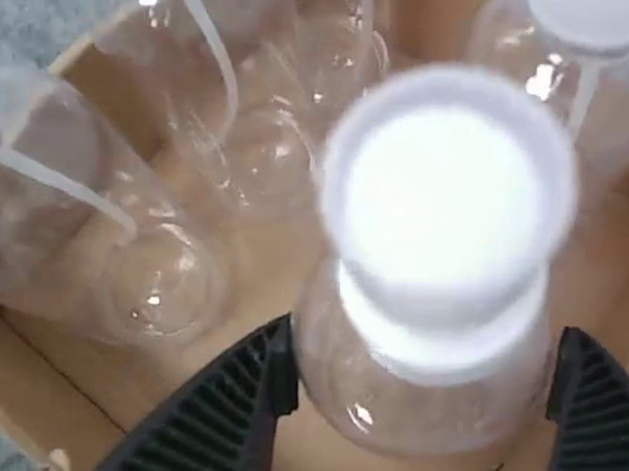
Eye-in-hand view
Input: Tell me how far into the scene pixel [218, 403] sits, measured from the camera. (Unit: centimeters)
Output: Approx. 10.7 centimeters.
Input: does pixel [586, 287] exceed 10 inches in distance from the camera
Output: No.
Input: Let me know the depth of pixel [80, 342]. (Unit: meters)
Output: Approx. 0.204 meters.
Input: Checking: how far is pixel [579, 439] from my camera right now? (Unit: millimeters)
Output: Approx. 96 millimeters.
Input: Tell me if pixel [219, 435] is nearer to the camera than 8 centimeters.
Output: No.
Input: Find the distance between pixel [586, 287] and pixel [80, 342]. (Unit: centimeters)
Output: Approx. 16.0 centimeters.
